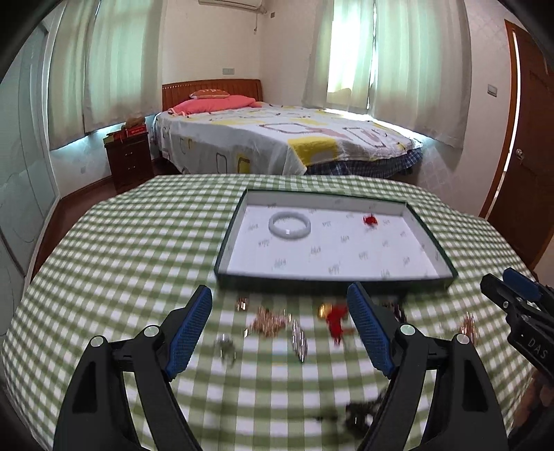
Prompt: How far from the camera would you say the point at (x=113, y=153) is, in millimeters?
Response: 1415

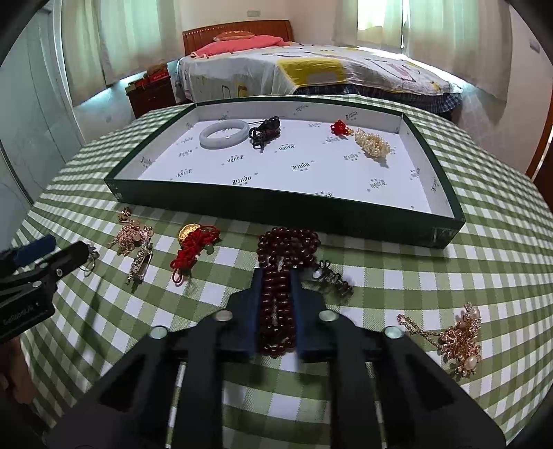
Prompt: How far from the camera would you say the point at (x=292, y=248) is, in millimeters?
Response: 126

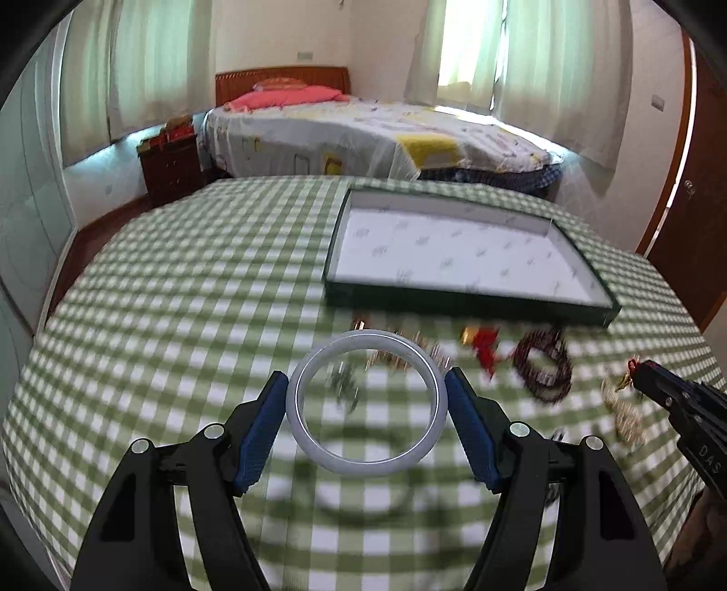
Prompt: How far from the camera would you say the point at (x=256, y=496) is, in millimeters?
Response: 127

